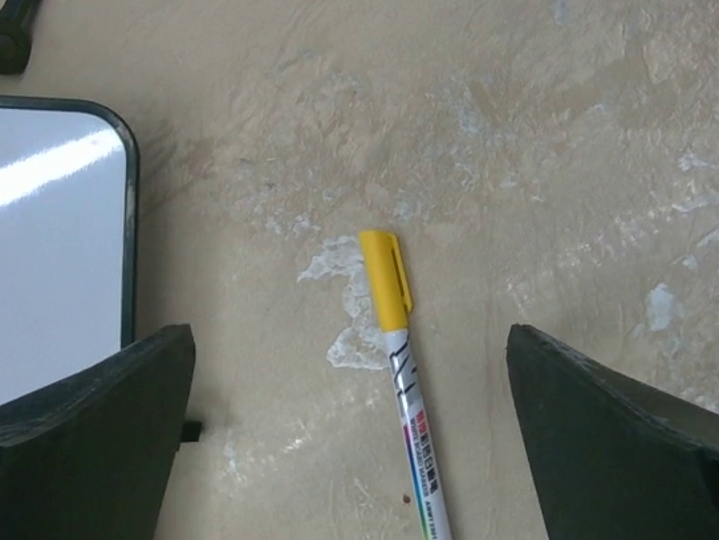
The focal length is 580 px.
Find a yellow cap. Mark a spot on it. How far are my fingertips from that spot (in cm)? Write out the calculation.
Where the fingertips would meet: at (350, 345), depth ≈ 14.8 cm
Yellow cap: at (392, 301), depth ≈ 22.8 cm
Ahead = object depth − fingertip depth = 22.8 − 14.8 = 8.0 cm
Right of the fingertips ≈ 1.5 cm
Down from the fingertips ≈ -0.3 cm
Straight-line distance = √(ahead² + right² + down²) = √(8.0² + 1.5² + (-0.3)²) = 8.1 cm
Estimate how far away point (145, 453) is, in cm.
11.4
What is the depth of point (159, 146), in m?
0.290
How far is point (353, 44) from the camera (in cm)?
25.3
